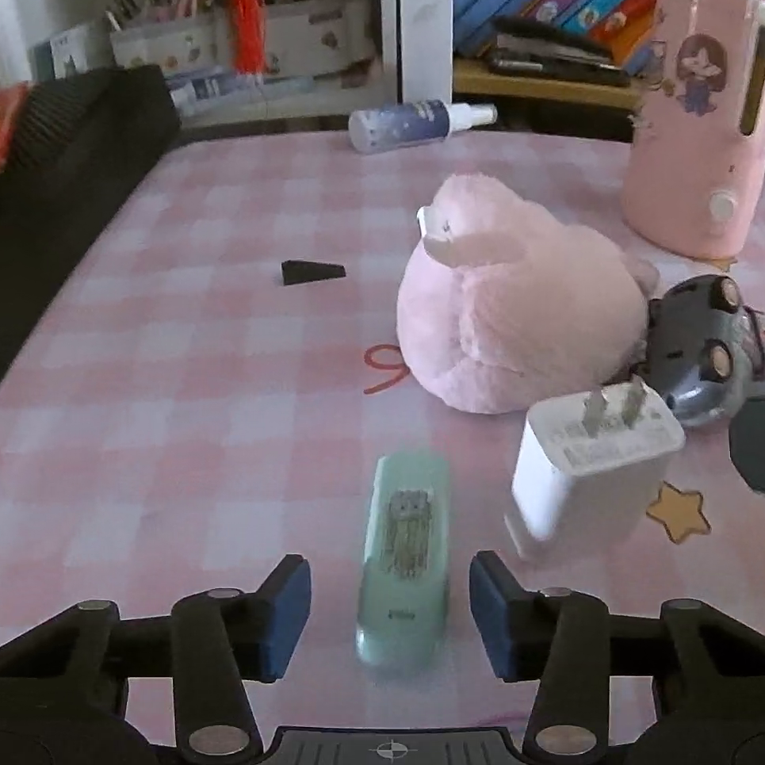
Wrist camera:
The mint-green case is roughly 2.5 cm across.
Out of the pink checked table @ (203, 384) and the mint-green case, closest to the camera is the mint-green case.
